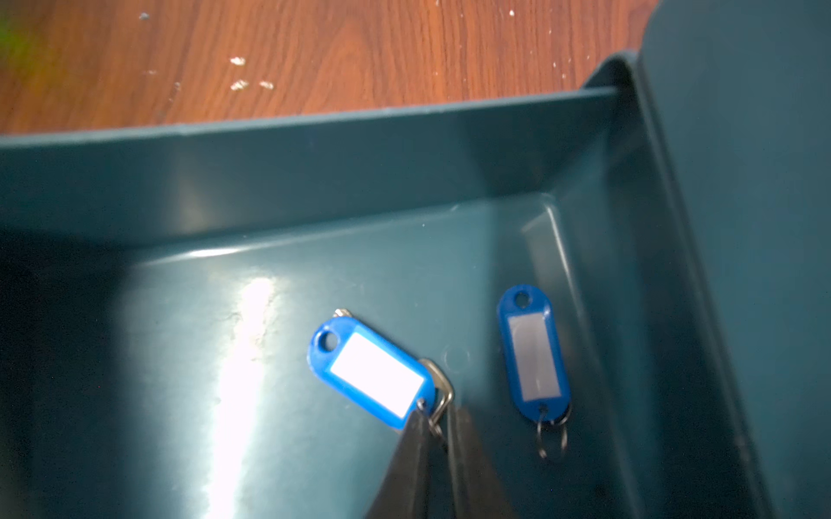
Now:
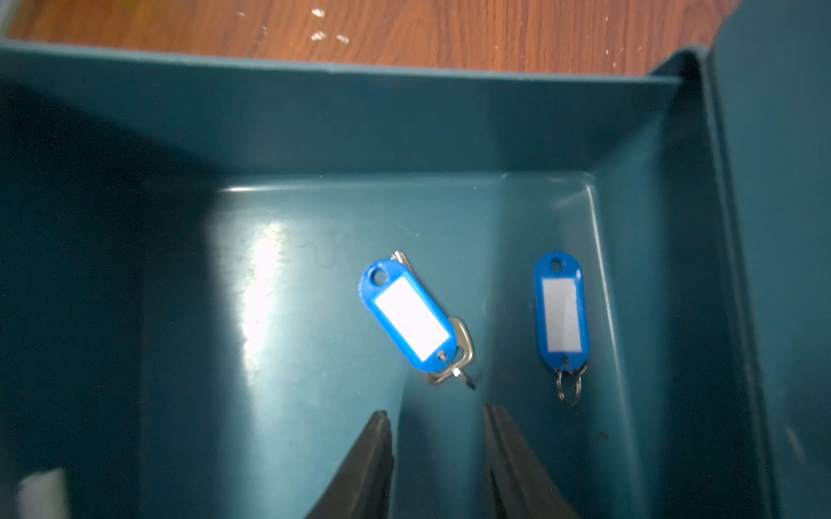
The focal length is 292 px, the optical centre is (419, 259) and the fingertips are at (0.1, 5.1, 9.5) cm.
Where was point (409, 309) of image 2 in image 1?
[372, 365]
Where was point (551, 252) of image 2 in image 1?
[515, 286]
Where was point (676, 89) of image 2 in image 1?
[613, 98]
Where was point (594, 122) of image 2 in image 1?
[542, 142]
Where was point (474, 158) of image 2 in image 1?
[423, 193]
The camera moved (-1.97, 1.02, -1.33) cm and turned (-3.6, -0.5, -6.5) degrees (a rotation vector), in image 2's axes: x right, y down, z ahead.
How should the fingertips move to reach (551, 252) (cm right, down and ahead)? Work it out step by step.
Match in image 1: (515, 286)
Lens distortion: small
With the camera's turn undone = (515, 286) rotated by (3.6, 0.5, 6.5) degrees = (515, 278)
Disparity in x = 515 - 551 = -36 px
Pixels from centre = 515 - 419 = 96 px
Depth = (focal length × move right - pixels from centre × move ahead) / disparity = (292 × (-1.97) - 96 × (-1.33)) / (-36) = (-575.24 - (-127.68)) / (-36) = -447.56 / (-36) = 12.4 cm
Right of the camera = (x - centre x) × depth / focal length = (551 - 419) × 12.4 / 292 = 5.6 cm
Down from the camera = (y - centre y) × depth / focal length = (252 - 259) × 12.4 / 292 = -0.3 cm
From the fingertips = (right, down, depth) - fingertips = (5.6, -0.3, 12.4) - (0.1, 5.1, 9.5) = (5.5, -5.4, 2.9) cm
If I closed now, would that point be between the fingertips? no
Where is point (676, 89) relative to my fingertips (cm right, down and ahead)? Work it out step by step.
Match in image 1: (613, 98)
Lens distortion: small
With the camera's turn undone = (613, 98) rotated by (3.6, 0.5, 6.5) degrees = (642, 97)
Disparity in x = 642 - 676 = -34 px
Pixels from centre = 642 - 419 = 223 px
Depth = (focal length × move right - pixels from centre × move ahead) / disparity = (292 × (-1.97) - 223 × (-1.33)) / (-34) = (-575.24 - (-296.59)) / (-34) = -278.65 / (-34) = 8.2 cm
Right of the camera ≈ 7.2 cm
Down from the camera ≈ -4.5 cm
From the fingertips = (right, down, depth) - fingertips = (7.2, -4.5, 8.2) - (0.1, 5.1, 9.5) = (7.1, -9.6, -1.3) cm
If I closed now, would that point be between the fingertips? no
